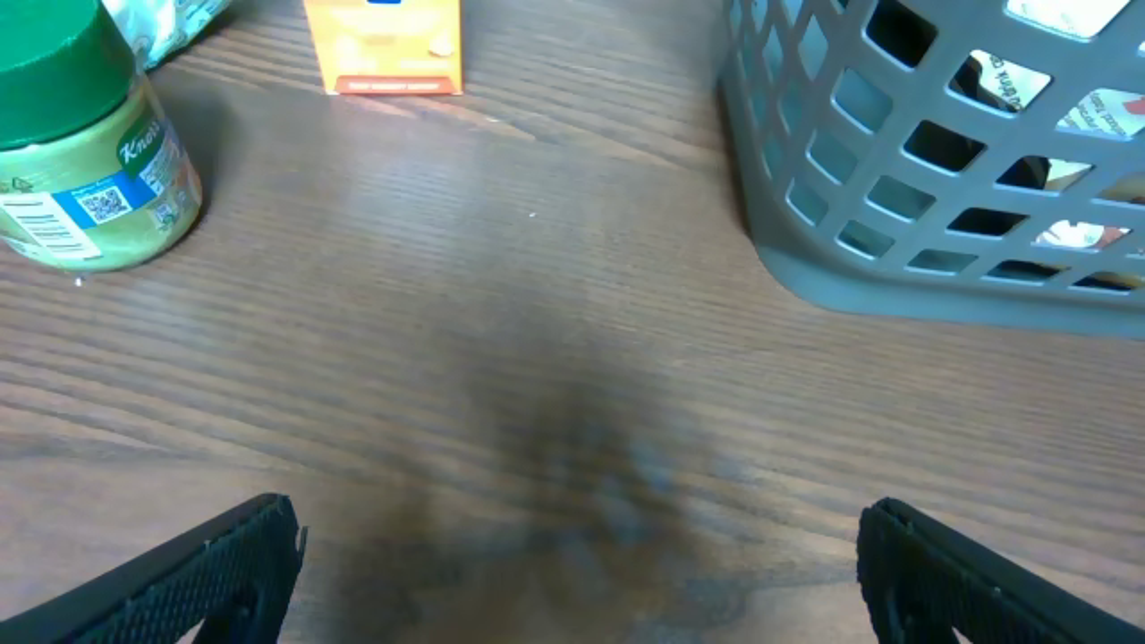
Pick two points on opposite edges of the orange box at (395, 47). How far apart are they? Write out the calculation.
Physical size ≈ 6.6 cm
Edge pixels: (315, 47), (460, 47)
Size in the image = 460 - 315 = 145 px
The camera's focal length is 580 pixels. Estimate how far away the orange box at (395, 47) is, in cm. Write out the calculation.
Depth = focal length * physical size / size in the image = 580 * 6.6 / 145 = 26.4 cm
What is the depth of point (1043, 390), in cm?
25.1
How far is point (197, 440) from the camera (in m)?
0.188
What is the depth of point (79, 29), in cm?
17.0
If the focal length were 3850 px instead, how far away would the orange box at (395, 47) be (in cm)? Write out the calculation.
Depth = focal length * physical size / size in the image = 3850 * 6.6 / 145 = 175.2 cm
